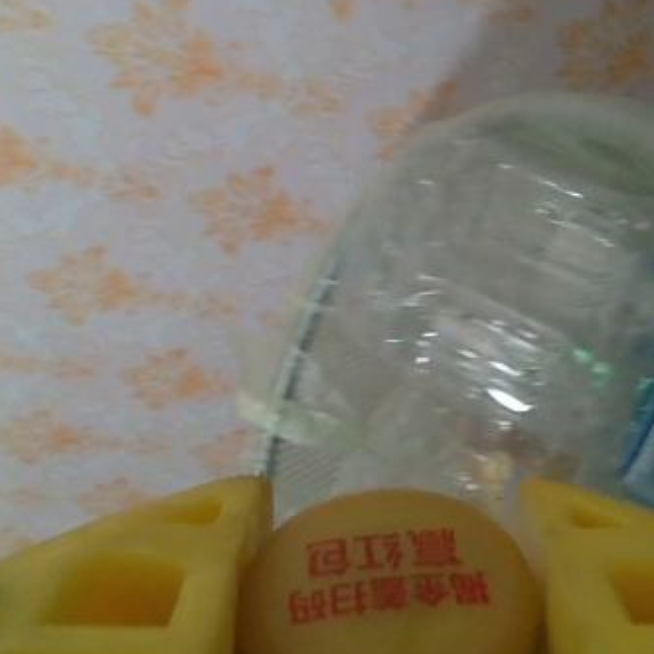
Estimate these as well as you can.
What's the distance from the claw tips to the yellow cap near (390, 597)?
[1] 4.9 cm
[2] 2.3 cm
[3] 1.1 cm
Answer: 2
